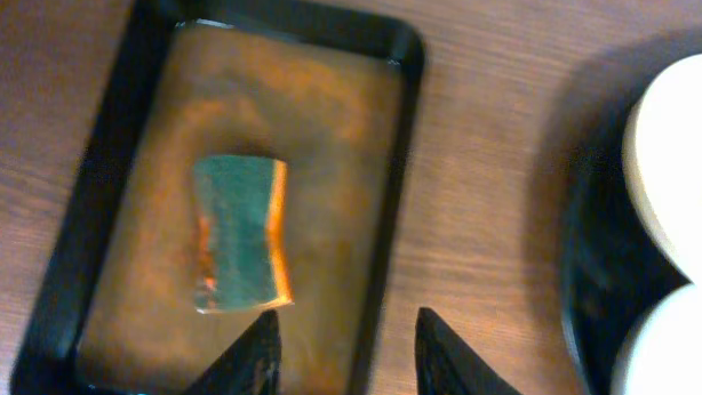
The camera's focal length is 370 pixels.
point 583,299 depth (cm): 25.1
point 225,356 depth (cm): 7.0
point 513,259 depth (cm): 25.7
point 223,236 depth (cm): 21.7
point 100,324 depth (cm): 23.2
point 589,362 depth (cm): 23.6
